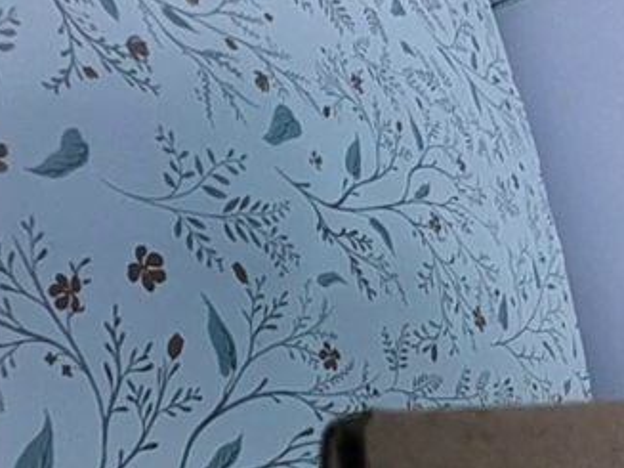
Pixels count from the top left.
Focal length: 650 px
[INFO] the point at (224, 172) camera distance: 276mm.
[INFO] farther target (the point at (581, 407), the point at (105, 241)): The point at (105, 241).
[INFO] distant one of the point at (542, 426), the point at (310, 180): The point at (310, 180).
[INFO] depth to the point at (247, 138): 296mm.
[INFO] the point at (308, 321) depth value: 291mm.
